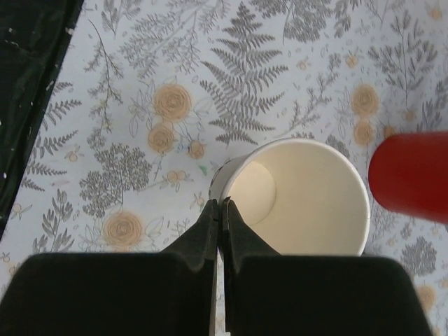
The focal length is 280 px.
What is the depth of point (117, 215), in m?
0.291
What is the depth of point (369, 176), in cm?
35.0
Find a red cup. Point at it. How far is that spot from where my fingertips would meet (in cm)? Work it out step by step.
Where the fingertips would meet: pixel (221, 206), depth: about 14.9 cm
Red cup: pixel (408, 168), depth: about 29.6 cm
Forward = object depth - fingertip depth = 29.6 - 14.9 = 14.7 cm
Right of the fingertips: about 20.2 cm
Down from the fingertips: about -2.2 cm
Distance = sqrt(forward^2 + right^2 + down^2) = sqrt(14.7^2 + 20.2^2 + (-2.2)^2) = 25.1 cm
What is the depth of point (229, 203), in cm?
13.5
